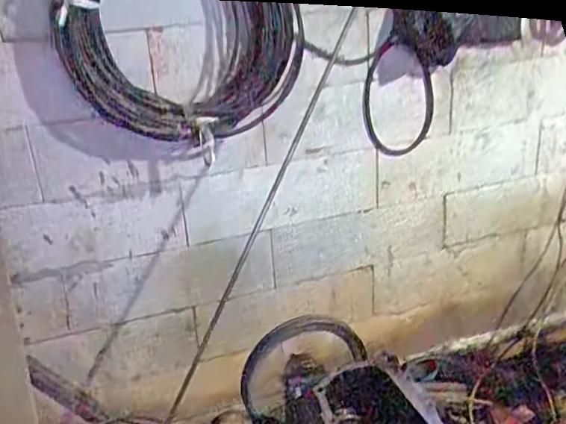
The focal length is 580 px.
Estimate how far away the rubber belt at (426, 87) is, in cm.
164.7
